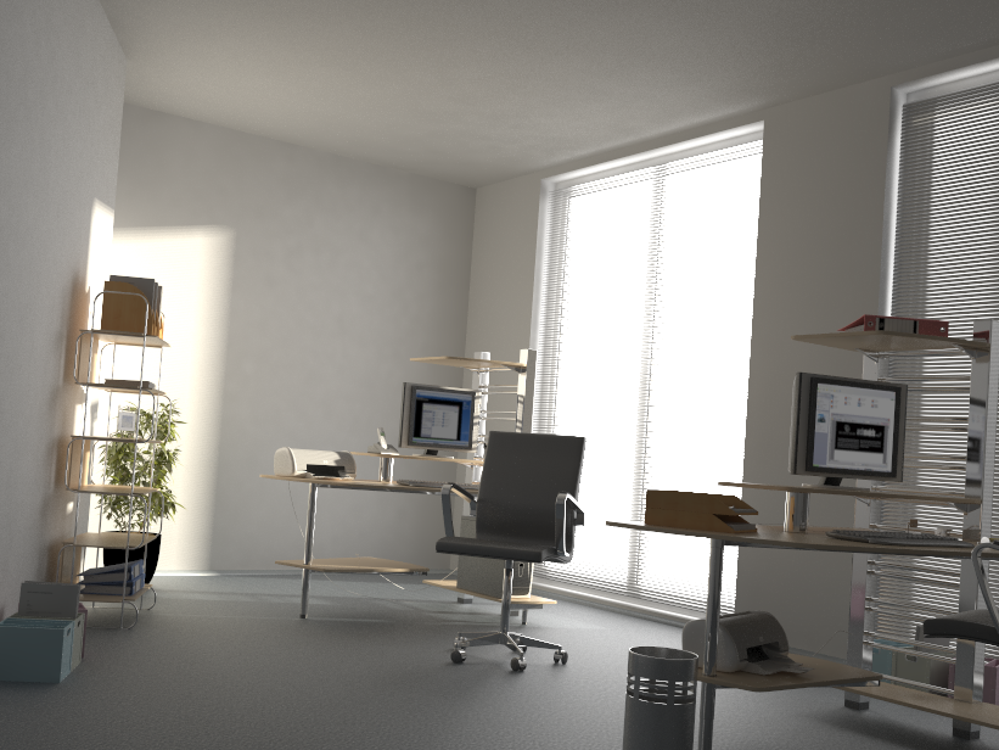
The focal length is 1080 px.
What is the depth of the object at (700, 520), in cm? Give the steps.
Endpoints: (645, 520), (755, 524)
Actual size ≈ 37.0 cm
Apparent size = √((755 − 645)² + (524 − 520)²) = 110 px
Distance from the camera = focal length × actual size ÷ apparent size = 1080 × 37.0 ÷ 110 = 363.3 cm
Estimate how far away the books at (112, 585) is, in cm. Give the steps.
Endpoints: (81, 582), (143, 584)
Actual size ≈ 30.9 cm
Apparent size = √((143 − 81)² + (584 − 582)²) = 62 px
Distance from the camera = focal length × actual size ÷ apparent size = 1080 × 30.9 ÷ 62 = 538.3 cm
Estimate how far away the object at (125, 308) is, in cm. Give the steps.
Endpoints: (128, 276), (128, 333)
Actual size ≈ 27.7 cm
Apparent size = 333 − 276 = 57 px
Distance from the camera = focal length × actual size ÷ apparent size = 1080 × 27.7 ÷ 57 = 524.8 cm
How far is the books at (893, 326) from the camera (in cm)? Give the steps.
Endpoints: (845, 325), (948, 331)
Actual size ≈ 39.6 cm
Apparent size = √((948 − 845)² + (331 − 325)²) = 103 px
Distance from the camera = focal length × actual size ÷ apparent size = 1080 × 39.6 ÷ 103 = 415.2 cm
